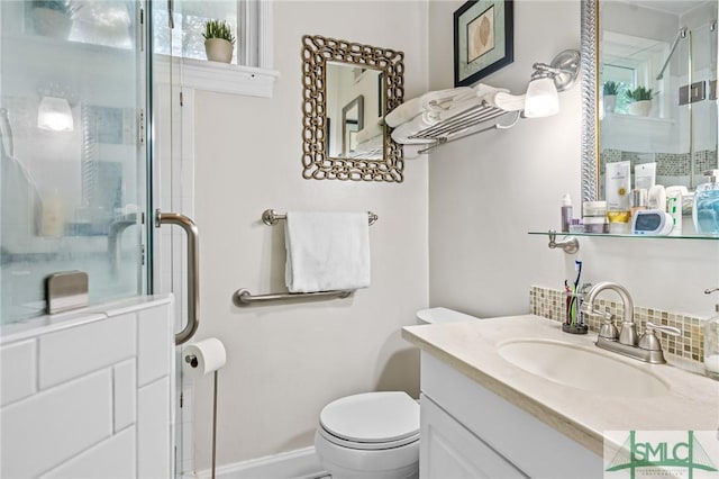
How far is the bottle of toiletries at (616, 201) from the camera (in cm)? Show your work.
Endpoints: (618, 161), (618, 232)
True span ≈ 18.7 cm
Apparent span = 232 - 161 = 71 px
Focal length ≈ 390 px
Distance = focal length * true span / apparent span = 390 * 18.7 / 71 = 102.7 cm
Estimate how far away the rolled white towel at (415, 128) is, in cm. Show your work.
Endpoints: (393, 139), (436, 139)
True span ≈ 18.3 cm
Apparent span = 436 - 393 = 43 px
Distance = focal length * true span / apparent span = 390 * 18.3 / 43 = 166.0 cm
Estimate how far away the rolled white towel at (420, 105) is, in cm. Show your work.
Endpoints: (388, 125), (468, 87)
True span ≈ 34.4 cm
Apparent span = sqrt((468 - 388)^2 + (125 - 87)^2) = 89 px
Distance = focal length * true span / apparent span = 390 * 34.4 / 89 = 150.7 cm
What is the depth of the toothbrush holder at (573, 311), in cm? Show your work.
Endpoints: (577, 288), (574, 334)
True span ≈ 13.1 cm
Apparent span = sqrt((577 - 574)^2 + (334 - 288)^2) = 46 px
Distance = focal length * true span / apparent span = 390 * 13.1 / 46 = 111.1 cm
